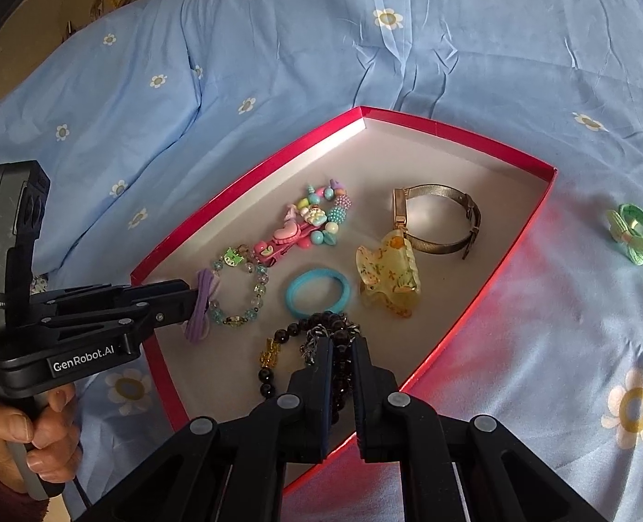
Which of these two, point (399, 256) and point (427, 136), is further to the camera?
point (427, 136)

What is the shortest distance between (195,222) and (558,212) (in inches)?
11.33

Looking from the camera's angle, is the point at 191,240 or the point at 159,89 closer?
the point at 191,240

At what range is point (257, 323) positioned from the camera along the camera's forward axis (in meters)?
0.172

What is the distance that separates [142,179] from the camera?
1.658 feet

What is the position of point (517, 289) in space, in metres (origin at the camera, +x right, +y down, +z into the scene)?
(0.110, 0.015, 0.131)

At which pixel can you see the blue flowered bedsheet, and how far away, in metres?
[517, 72], 0.254 metres

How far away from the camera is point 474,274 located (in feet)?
0.483

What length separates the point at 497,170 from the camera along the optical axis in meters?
0.189

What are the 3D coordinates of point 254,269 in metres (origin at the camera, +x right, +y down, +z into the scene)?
(-0.048, 0.006, 0.198)

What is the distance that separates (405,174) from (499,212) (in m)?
0.084

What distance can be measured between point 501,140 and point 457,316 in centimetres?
18.6

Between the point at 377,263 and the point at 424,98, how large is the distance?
28.5 centimetres

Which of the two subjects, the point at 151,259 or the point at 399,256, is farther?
the point at 151,259

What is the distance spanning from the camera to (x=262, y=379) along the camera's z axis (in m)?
0.143

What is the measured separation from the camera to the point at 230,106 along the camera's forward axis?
54.9cm

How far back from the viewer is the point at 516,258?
0.143m

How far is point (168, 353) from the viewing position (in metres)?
0.178
